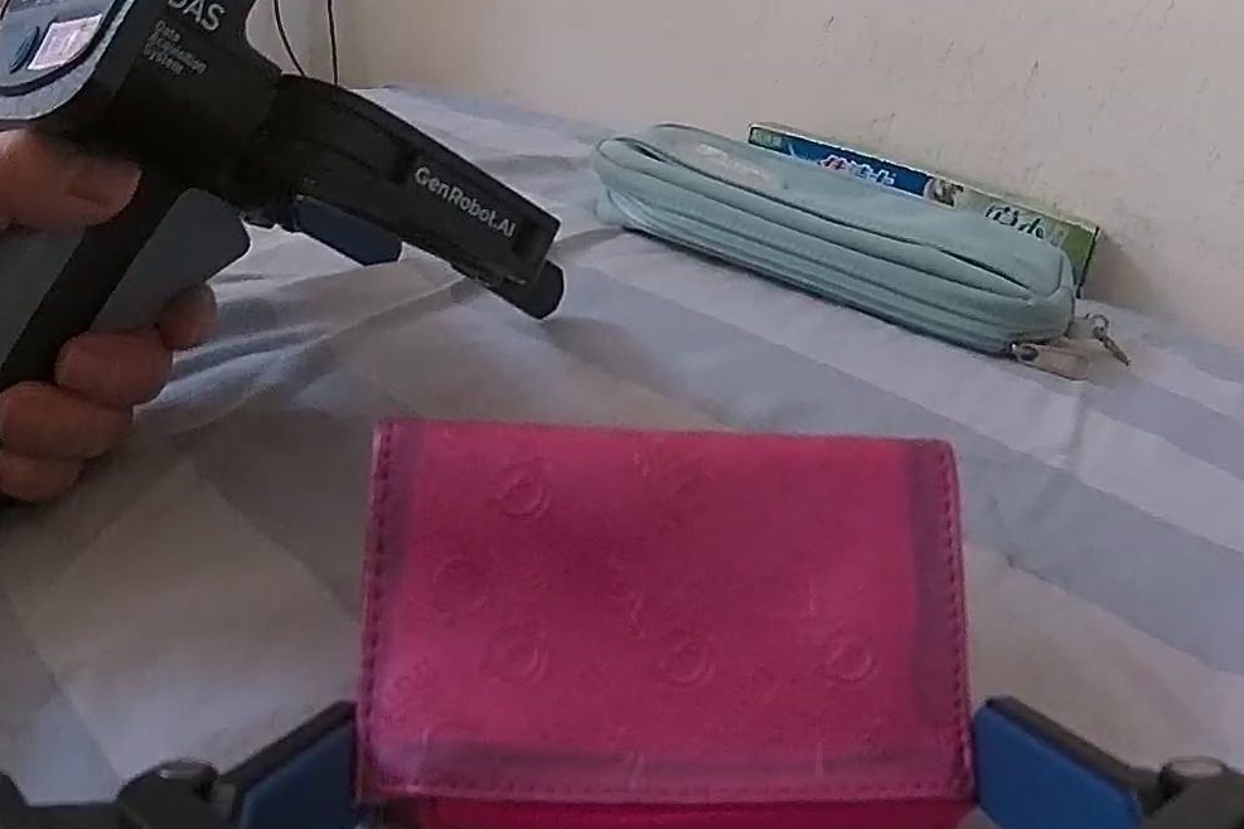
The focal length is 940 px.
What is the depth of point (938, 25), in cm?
45.7
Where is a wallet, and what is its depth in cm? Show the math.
Pixel: (632, 646)
Opposite edges: (363, 635), (966, 658)
Span in the image = √((966 − 363)² + (658 − 635)²) = 603 px
True span ≈ 8.2 cm
Distance from the camera = focal length × true span / span in the image = 940 × 8.2 / 603 = 12.8 cm
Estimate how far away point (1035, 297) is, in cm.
33.7
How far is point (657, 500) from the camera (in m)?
0.130
